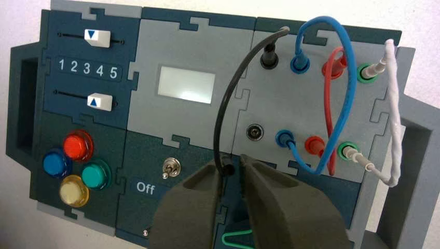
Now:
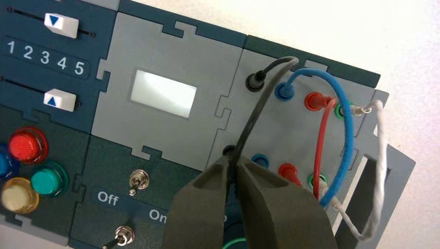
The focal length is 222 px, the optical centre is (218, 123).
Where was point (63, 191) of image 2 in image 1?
[107, 185]
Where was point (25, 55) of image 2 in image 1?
[72, 69]
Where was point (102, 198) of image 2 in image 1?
[141, 189]
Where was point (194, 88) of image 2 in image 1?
[213, 75]
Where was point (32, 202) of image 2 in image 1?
[84, 196]
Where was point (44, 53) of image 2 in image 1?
[86, 64]
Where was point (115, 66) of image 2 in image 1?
[142, 66]
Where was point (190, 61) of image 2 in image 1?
[207, 50]
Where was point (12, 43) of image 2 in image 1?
[62, 61]
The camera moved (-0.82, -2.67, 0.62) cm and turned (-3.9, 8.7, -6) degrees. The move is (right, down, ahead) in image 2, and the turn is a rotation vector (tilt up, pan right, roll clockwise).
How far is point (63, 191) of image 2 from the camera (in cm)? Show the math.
Match in image 1: (107, 185)
Lens distortion: small
Corrected for the turn = (107, 185) rotated by (3.9, -8.7, 6) degrees = (57, 159)
Disparity in y = 159 - 191 = -32 px
Pixels from centre = 159 - 123 = 36 px
Depth = (focal length * move down - pixels from centre * move ahead) / disparity = (222 * (-2.67) - 36 * 0.62) / (-32) = (-592.74 - 22.32) / (-32) = -615.06 / (-32) = 19.2 cm
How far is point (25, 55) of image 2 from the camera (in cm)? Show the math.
Match in image 1: (72, 69)
Lens distortion: small
Corrected for the turn = (72, 69) rotated by (3.9, -8.7, 6) degrees = (22, 26)
Disparity in y = 26 - 55 = -29 px
Pixels from centre = 26 - 123 = -97 px
Depth = (focal length * move down - pixels from centre * move ahead) / disparity = (222 * (-2.67) - (-97) * 0.62) / (-29) = (-592.74 - (-60.14)) / (-29) = -532.6 / (-29) = 18.4 cm
